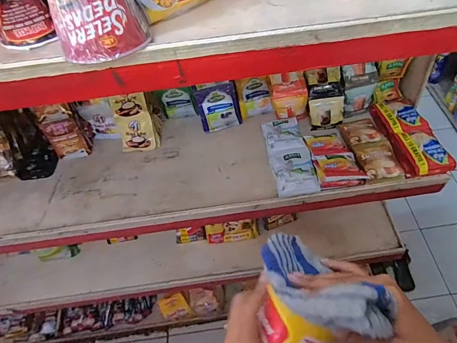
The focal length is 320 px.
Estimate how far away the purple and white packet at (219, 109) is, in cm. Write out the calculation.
Opposite edges: (211, 83), (222, 130)
Physical size ~ 12.1 cm
Apparent size = sqrt((222 - 211)**2 + (130 - 83)**2) = 48 px
Distance from the camera = focal length * physical size / apparent size = 320 * 12.1 / 48 = 80.7 cm
